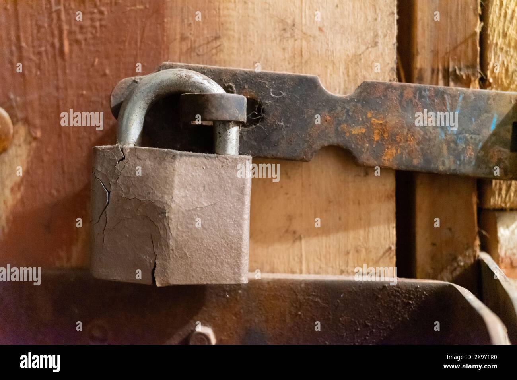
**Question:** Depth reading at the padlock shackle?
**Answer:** About 22.6 centimetres.

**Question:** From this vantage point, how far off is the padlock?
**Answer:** About 21.6 centimetres.

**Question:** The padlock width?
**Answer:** About 5.9 centimetres.

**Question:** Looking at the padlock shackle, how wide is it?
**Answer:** About 4.1 centimetres.

